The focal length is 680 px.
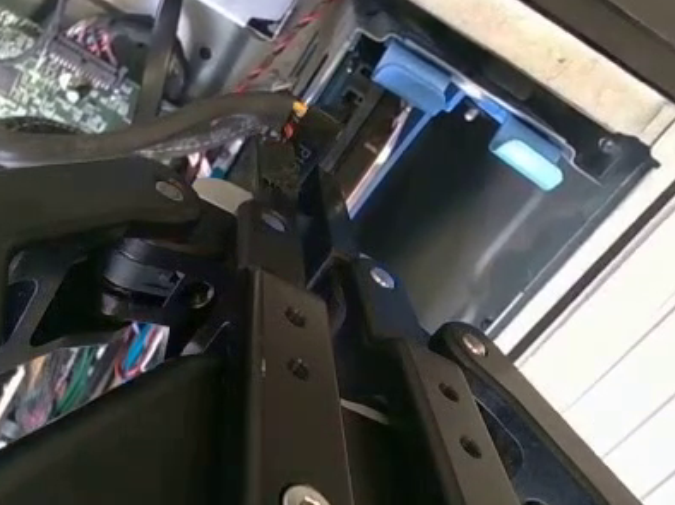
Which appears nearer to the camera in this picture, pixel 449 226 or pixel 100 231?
pixel 100 231

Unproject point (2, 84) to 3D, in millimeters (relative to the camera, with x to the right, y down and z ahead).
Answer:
(-148, -74, 282)

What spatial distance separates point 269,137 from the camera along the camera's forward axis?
5.81 inches

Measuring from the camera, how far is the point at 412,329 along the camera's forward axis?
0.116 m

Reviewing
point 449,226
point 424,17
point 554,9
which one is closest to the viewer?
point 554,9

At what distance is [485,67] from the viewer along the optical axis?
0.477ft

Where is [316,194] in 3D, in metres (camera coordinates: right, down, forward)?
(-0.005, -0.013, 0.145)

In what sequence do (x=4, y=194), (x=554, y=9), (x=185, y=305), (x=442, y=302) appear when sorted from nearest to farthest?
(x=4, y=194), (x=185, y=305), (x=554, y=9), (x=442, y=302)

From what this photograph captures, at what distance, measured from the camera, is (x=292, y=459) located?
0.070 metres

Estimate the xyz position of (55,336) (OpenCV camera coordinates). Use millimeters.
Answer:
(-41, 12, 95)

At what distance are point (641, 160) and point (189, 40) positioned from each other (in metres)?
0.201

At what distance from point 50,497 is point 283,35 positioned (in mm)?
166

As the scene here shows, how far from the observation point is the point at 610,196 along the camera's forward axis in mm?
157

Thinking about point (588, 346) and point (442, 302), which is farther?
point (588, 346)

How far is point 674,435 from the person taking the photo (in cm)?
39.9

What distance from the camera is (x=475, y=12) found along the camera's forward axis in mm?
130

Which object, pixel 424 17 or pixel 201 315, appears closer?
pixel 201 315

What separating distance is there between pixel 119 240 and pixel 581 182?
0.118 metres

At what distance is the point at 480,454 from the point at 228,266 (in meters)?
0.046

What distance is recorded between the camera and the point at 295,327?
9.0cm

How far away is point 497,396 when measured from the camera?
4.31 inches

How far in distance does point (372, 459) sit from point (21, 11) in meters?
0.269

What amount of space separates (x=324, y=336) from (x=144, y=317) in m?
0.032
